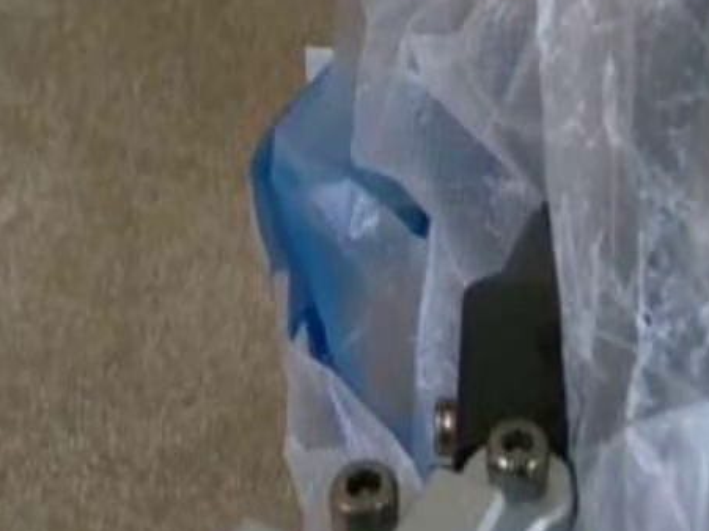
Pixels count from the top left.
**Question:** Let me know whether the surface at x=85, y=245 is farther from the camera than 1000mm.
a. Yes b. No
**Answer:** b

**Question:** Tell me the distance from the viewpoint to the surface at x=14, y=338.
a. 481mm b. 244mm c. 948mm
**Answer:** a

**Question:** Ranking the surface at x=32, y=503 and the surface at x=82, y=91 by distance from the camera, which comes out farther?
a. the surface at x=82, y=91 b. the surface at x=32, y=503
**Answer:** a

